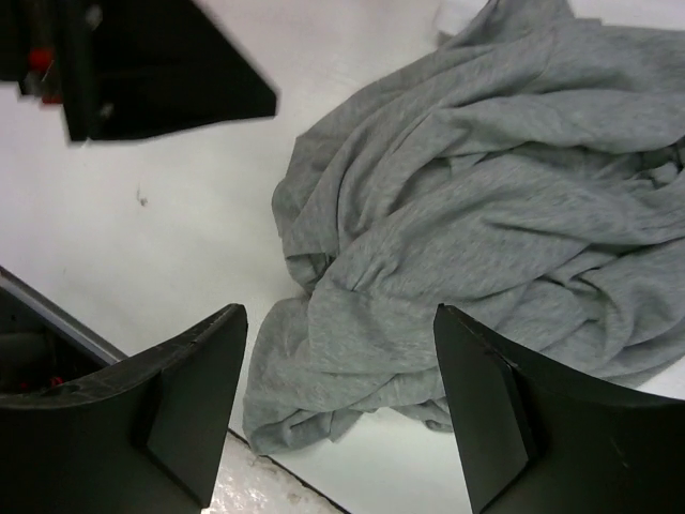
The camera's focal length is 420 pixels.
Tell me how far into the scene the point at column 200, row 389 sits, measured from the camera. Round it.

0.11 metres

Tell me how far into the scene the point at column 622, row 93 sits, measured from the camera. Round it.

0.25 metres

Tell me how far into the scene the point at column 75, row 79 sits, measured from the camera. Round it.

0.13 metres

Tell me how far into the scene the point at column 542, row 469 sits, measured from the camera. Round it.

0.07 metres

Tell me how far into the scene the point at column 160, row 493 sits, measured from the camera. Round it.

0.08 metres

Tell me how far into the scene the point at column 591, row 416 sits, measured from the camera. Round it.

0.06 metres

